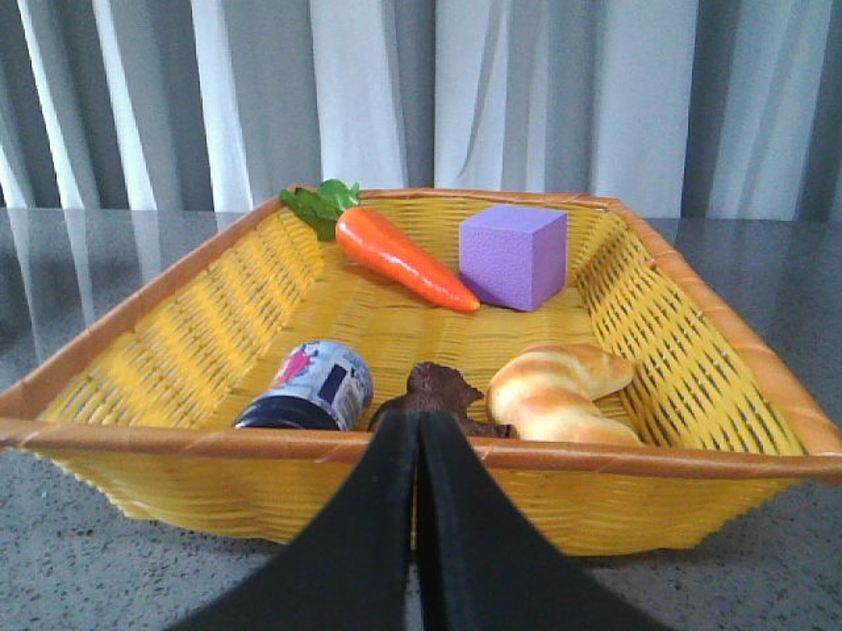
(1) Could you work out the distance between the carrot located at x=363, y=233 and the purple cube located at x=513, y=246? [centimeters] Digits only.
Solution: 11.7
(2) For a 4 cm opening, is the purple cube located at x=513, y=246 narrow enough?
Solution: No.
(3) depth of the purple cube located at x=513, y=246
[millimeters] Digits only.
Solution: 447
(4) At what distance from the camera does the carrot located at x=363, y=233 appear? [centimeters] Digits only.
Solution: 49.3
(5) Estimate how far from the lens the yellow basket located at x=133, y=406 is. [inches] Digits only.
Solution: 11.1
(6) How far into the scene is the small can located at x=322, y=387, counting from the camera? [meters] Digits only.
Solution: 0.282
